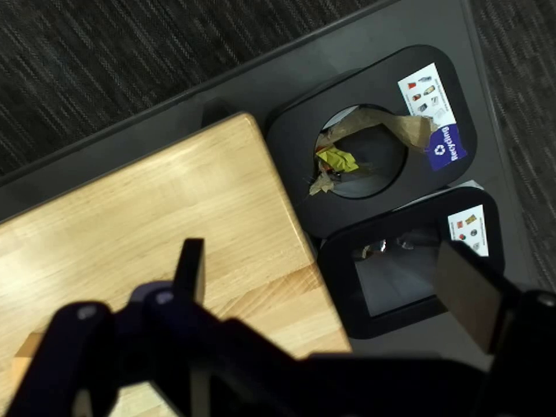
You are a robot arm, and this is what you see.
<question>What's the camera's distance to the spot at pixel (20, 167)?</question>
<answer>Approximately 143.9 cm.</answer>
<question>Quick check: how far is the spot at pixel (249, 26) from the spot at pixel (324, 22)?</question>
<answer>Approximately 25.4 cm.</answer>
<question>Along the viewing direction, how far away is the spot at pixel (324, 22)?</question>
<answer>Approximately 146.0 cm.</answer>
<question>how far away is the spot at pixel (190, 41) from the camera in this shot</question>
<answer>Approximately 140.5 cm.</answer>
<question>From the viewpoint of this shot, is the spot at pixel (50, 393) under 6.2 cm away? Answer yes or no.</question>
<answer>No.</answer>
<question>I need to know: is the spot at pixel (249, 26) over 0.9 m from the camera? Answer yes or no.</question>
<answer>Yes.</answer>
